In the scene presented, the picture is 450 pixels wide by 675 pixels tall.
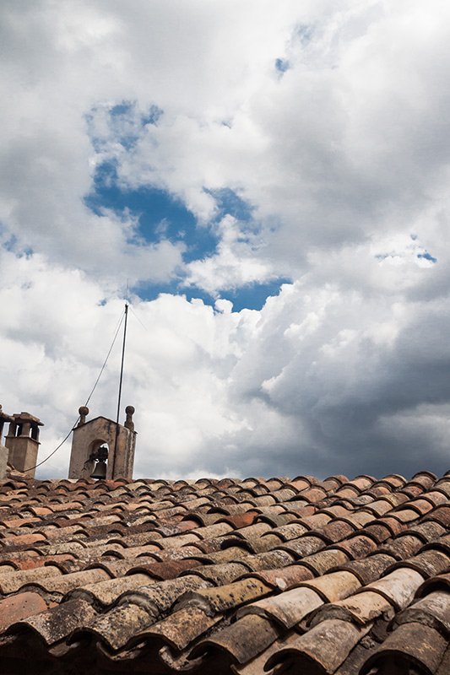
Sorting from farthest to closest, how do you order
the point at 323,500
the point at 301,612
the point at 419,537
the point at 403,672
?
the point at 323,500, the point at 419,537, the point at 301,612, the point at 403,672

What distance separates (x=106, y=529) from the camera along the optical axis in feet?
19.1

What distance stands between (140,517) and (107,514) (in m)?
0.54

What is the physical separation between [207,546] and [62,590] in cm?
124

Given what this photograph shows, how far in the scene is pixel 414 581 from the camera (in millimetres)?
3486

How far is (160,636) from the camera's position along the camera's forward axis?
9.04 feet

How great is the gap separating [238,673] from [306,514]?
342cm

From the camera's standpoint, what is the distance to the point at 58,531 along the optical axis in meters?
5.90

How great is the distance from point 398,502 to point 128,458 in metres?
7.18

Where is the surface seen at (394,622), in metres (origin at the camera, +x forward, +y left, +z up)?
(2.84, -0.81, -1.36)

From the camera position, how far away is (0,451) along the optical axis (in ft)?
32.9

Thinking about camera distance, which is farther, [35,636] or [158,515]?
[158,515]

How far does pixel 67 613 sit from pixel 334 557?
186 centimetres

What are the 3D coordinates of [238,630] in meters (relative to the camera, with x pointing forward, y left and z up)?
(2.73, -0.06, -1.34)

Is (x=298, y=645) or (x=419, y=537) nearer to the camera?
(x=298, y=645)

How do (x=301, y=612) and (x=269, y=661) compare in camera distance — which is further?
(x=301, y=612)

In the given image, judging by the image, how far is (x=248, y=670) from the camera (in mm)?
2602

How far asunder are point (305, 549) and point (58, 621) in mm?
1923

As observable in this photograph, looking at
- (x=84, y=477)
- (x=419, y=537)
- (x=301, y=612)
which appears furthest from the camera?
(x=84, y=477)

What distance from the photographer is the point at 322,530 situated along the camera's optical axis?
15.9ft

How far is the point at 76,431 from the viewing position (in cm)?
1274

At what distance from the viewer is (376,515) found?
5.57 metres

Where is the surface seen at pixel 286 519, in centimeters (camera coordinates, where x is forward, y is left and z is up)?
(555, -57, -169)
